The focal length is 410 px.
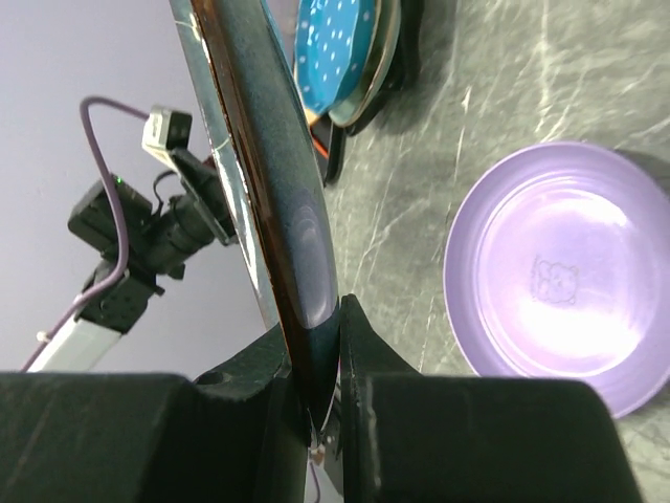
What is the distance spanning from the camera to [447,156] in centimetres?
43.1

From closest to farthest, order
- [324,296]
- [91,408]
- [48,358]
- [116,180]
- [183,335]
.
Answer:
[91,408]
[324,296]
[116,180]
[48,358]
[183,335]

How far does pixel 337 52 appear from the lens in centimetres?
48.5

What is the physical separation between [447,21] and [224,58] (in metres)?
0.440

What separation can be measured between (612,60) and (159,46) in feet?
2.450

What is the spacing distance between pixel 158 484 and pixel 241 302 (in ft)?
3.049

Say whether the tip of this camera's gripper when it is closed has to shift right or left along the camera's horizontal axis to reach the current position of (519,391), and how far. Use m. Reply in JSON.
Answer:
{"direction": "right", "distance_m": 0.019}

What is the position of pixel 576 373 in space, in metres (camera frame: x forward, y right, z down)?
(0.290, 0.167, 0.089)

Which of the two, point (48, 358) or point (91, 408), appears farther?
point (48, 358)

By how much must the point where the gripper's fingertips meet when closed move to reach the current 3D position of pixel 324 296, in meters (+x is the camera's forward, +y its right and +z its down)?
(-0.054, 0.001, -0.008)

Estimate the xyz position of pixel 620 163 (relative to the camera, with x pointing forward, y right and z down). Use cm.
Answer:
(24.7, 16.8, -5.2)

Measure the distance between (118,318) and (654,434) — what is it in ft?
1.590

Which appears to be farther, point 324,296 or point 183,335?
point 183,335

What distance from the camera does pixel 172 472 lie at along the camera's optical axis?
0.030 meters

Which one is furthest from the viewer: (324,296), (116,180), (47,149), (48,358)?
(47,149)

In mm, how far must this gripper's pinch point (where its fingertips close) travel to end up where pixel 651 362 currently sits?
224

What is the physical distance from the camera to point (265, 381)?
0.224 feet

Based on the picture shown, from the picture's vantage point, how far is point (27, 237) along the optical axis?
73.2cm

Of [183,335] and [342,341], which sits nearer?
[342,341]

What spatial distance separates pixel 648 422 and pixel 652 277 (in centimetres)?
9.1

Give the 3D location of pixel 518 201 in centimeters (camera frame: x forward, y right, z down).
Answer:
(34.0, 14.6, -3.9)

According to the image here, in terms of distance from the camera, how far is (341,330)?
0.339 ft

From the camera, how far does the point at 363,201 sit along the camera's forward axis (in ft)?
1.939

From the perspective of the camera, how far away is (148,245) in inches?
17.15

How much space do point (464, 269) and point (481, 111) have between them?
15.1 cm

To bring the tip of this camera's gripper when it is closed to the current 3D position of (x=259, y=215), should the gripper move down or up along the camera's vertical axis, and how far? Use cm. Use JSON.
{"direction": "up", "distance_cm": 2.5}

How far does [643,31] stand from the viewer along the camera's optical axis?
26.1 cm
